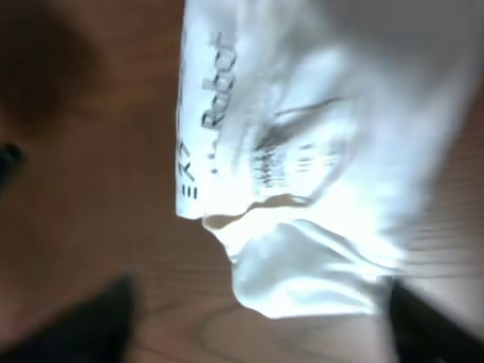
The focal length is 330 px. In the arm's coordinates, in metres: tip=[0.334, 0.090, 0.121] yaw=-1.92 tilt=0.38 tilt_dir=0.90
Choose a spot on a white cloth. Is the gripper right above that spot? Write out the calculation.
White cloth: pixel (314, 156)
Where the gripper would land: (320, 200)
Error right in the image ≈ -0.005 m
Error up in the image ≈ 0.022 m
Image right, in the arm's axes = (cos(yaw), sin(yaw)) = (cos(-1.92), sin(-1.92)) = (-0.342, -0.940)
Image up, in the arm's axes = (-sin(yaw), cos(yaw)) = (0.940, -0.342)
Move = error right × image right + error up × image up = -0.005 × (-0.342, -0.940) + 0.022 × (0.940, -0.342) = (0.022, -0.003) m
Target = tip + move = (0.334, 0.090) + (0.022, -0.003) = (0.356, 0.087) m
Distance to move = √(0.022² + (-0.003)²) = 0.022 m
Lined up (within 0.02 m)? 0.022 ≥ 0.02, so no
